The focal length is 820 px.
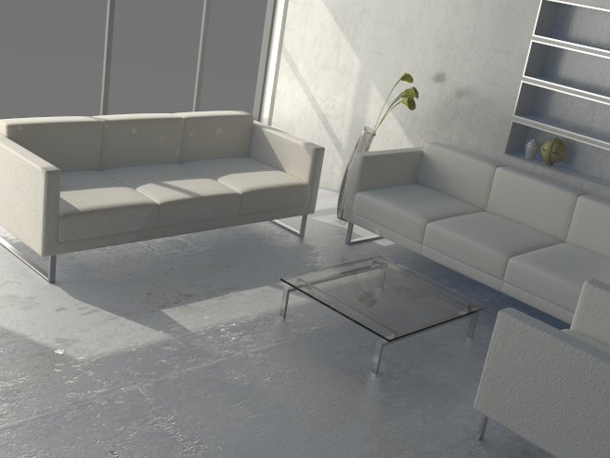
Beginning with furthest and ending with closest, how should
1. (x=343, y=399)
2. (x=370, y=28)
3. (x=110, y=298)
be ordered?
(x=370, y=28) > (x=110, y=298) > (x=343, y=399)

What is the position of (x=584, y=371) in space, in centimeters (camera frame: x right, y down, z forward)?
(98, 50, 289)

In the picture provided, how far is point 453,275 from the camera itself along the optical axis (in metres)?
5.07

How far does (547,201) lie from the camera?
488 cm

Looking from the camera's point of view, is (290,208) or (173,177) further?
(290,208)

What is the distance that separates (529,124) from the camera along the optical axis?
516 centimetres

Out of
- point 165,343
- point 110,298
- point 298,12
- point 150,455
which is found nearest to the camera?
point 150,455

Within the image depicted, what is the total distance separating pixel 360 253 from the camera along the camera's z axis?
5.18 metres

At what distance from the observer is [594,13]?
197 inches

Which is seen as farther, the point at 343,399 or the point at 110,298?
the point at 110,298

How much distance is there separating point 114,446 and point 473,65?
11.7 feet

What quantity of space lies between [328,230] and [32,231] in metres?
2.08

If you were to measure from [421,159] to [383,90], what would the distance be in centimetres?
73

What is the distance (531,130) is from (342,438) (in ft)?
9.73

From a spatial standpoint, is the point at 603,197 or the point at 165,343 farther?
the point at 603,197

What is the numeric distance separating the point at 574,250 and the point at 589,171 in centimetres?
73

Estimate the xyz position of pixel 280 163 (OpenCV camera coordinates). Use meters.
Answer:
(-0.16, -0.43, 5.34)

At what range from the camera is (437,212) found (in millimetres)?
4962

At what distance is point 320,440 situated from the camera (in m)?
3.17

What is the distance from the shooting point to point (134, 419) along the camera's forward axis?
3110 mm

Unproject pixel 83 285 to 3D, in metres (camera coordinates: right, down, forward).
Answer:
(-1.12, 0.29, 4.14)

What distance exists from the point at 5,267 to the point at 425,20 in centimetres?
319

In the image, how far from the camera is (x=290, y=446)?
3.10m
